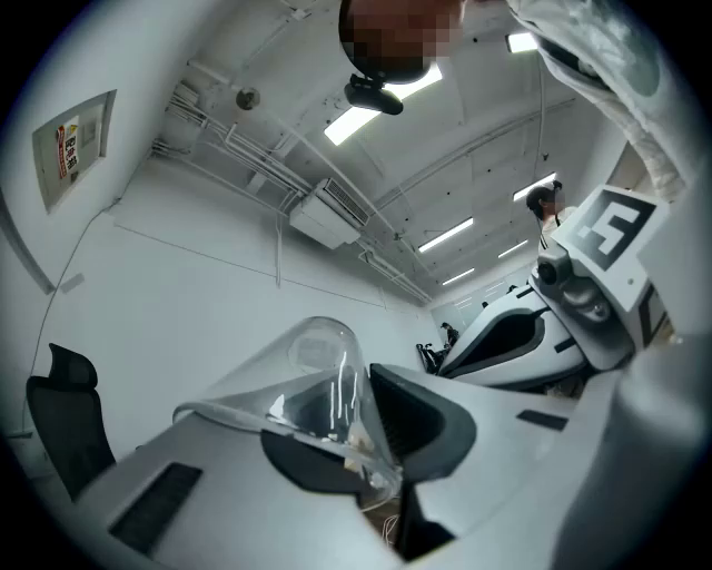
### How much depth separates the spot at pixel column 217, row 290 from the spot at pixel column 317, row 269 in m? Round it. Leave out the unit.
1.1

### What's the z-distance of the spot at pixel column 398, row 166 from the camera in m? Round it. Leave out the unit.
1.8

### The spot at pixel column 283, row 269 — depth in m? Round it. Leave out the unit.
1.7

